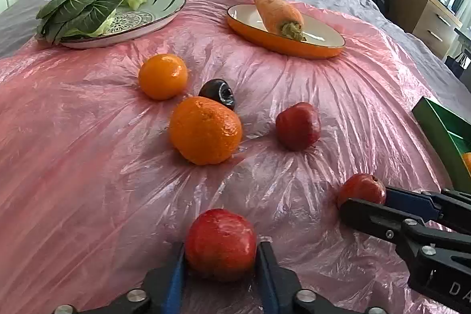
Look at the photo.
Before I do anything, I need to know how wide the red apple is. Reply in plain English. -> Close to 3.1 centimetres.
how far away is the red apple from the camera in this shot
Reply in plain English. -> Somewhere near 10.2 centimetres.
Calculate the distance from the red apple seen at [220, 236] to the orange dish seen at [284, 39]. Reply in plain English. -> Estimated: 24.0 centimetres.
